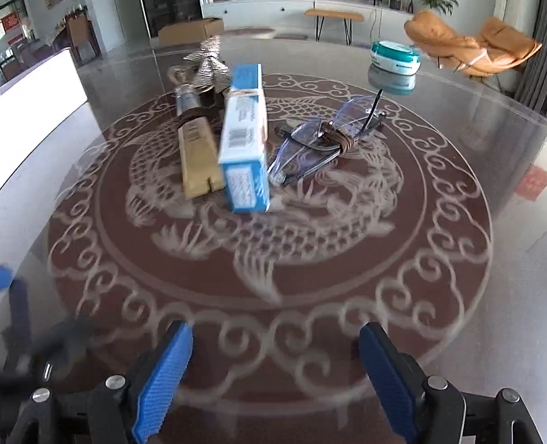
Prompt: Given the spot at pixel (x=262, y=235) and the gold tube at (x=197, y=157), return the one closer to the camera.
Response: The spot at pixel (x=262, y=235)

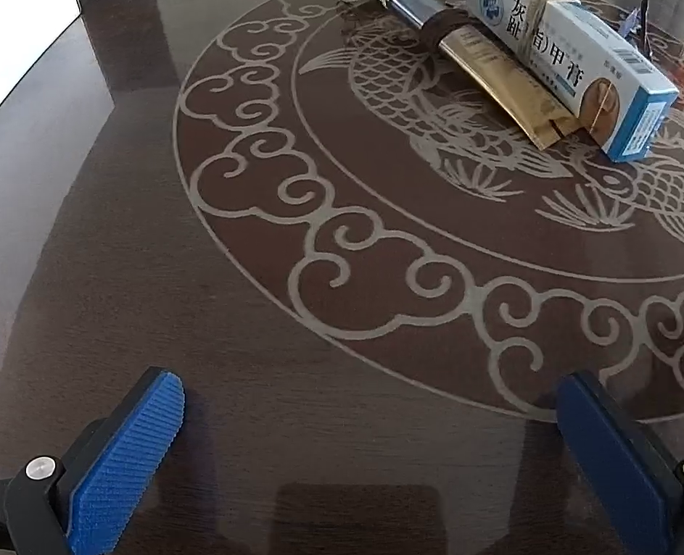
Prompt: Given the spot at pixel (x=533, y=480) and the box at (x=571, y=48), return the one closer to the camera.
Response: The spot at pixel (x=533, y=480)

